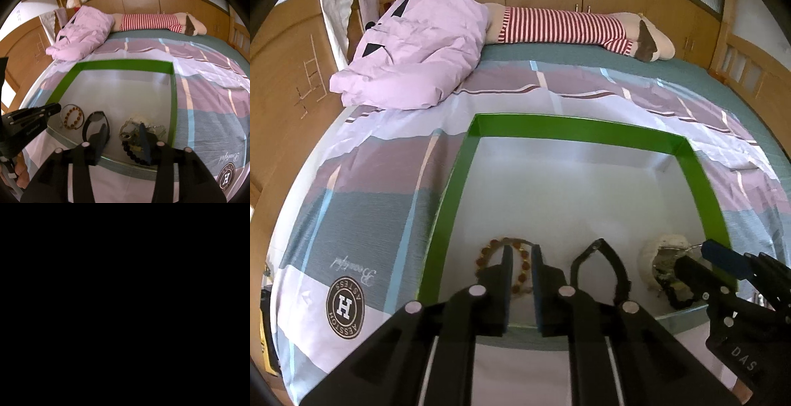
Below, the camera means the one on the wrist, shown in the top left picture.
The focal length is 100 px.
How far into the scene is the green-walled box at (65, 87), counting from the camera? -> Roughly 0.237 meters.
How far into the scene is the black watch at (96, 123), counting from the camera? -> Roughly 0.204 meters.
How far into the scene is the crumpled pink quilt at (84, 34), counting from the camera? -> Roughly 0.427 meters.
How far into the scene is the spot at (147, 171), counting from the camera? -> Roughly 0.130 meters.
